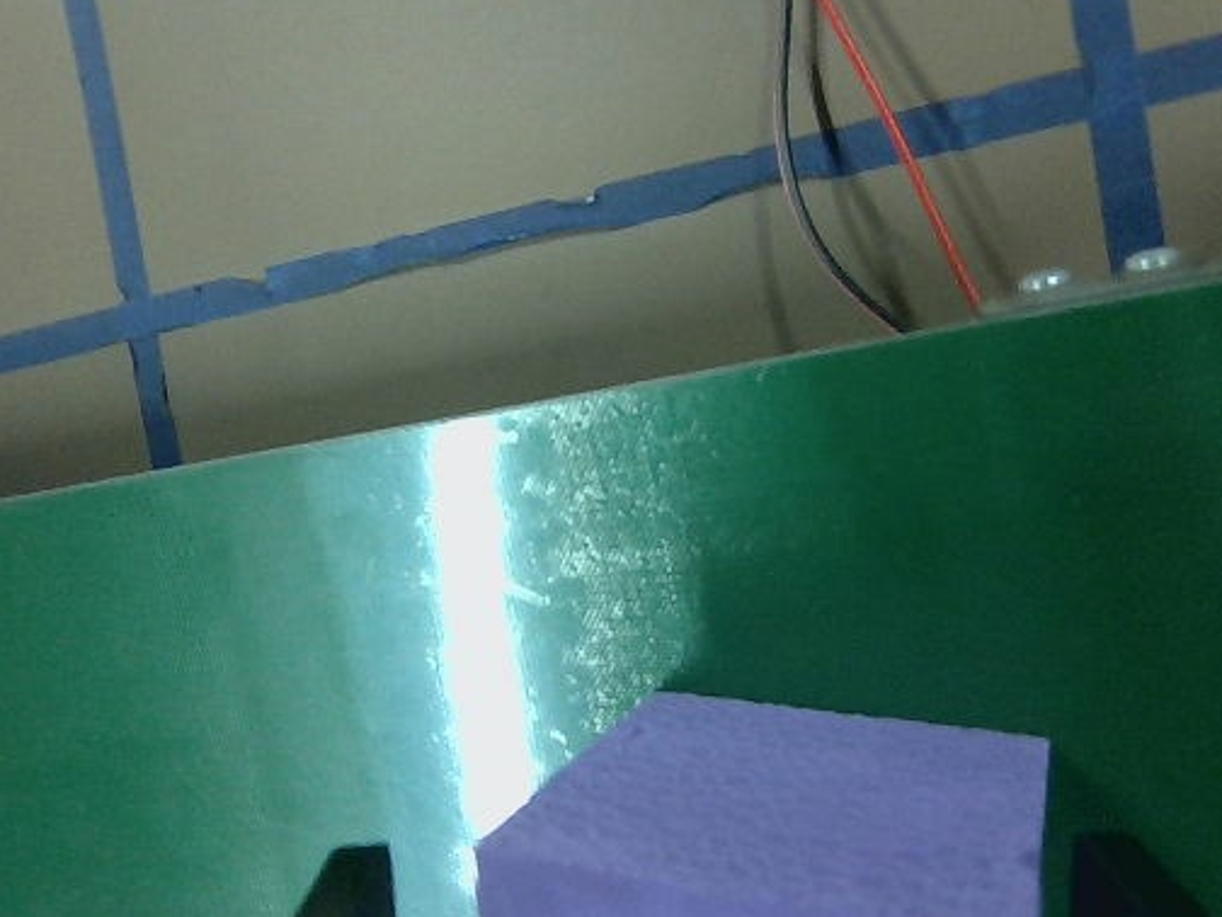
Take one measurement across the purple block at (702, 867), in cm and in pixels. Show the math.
Physical span ≈ 6.5 cm
Endpoints: (478, 867), (1041, 867)
Span in pixels = 1041 - 478 = 563 px
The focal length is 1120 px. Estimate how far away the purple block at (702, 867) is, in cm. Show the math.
Depth = focal length · physical span / span in pixels = 1120 · 6.5 / 563 = 12.9 cm
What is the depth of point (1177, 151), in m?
0.207
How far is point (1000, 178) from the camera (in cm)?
21.8
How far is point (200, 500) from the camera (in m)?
0.209
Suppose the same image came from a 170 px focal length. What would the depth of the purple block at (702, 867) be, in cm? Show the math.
Depth = focal length · physical span / span in pixels = 170 · 6.5 / 563 = 2.0 cm
